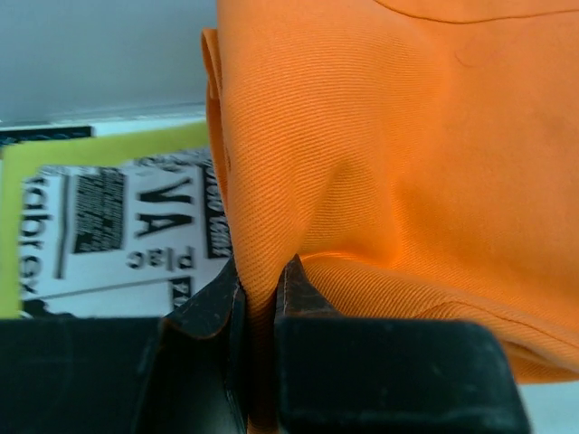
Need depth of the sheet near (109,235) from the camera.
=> 12.3 in
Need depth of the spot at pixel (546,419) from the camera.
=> 14.7 in
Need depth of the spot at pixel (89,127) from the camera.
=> 15.9 in
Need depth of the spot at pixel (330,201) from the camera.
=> 6.1 in
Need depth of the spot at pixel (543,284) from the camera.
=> 7.3 in
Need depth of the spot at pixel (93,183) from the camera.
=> 12.8 in
